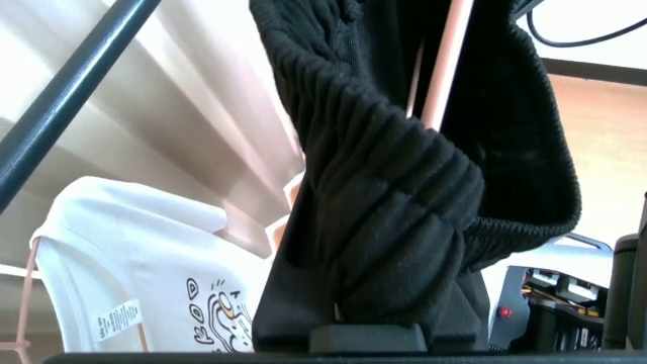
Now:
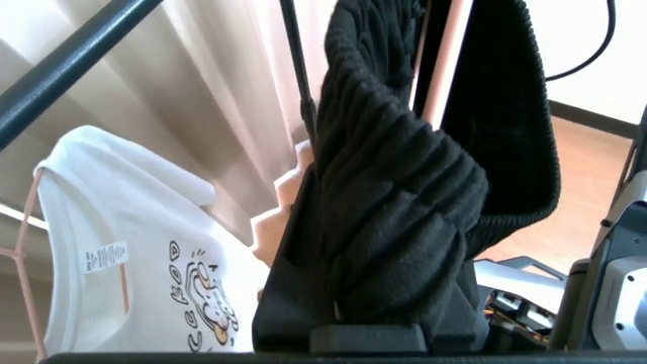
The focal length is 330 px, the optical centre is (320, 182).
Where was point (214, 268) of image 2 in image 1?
[236, 294]
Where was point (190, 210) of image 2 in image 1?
[203, 242]
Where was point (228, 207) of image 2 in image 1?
[242, 223]
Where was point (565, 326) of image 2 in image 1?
[621, 311]
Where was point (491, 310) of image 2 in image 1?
[529, 289]
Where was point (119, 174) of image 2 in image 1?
[123, 222]
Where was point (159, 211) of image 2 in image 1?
[170, 251]
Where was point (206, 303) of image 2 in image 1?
[233, 335]
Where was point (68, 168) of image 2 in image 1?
[67, 230]
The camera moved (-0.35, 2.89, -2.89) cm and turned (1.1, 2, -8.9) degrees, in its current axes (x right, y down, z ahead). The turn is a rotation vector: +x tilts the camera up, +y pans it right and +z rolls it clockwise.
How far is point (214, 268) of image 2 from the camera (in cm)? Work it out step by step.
Match in image 1: (236, 294)
Lens distortion: small
With the camera's turn undone = (236, 294) rotated by (-1.1, -2, 8.9) degrees = (206, 287)
Parallax in y = 287 - 268 = 19 px
Pixels from centre = 287 - 182 = 105 px
Depth = (focal length · move down - pixels from centre · move ahead) / parallax = (330 · 2.89 - 105 · (-2.89)) / 19 = (953.7 - (-303.45)) / 19 = 1257.15 / 19 = 66.2 cm
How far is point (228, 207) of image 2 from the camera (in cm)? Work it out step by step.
Match in image 1: (242, 223)
Lens distortion: small
With the camera's turn undone = (242, 223) rotated by (-1.1, -2, 8.9) degrees = (224, 216)
Parallax in y = 216 - 207 = 9 px, too small to triangulate
Estimated depth ≈ 107.2 cm
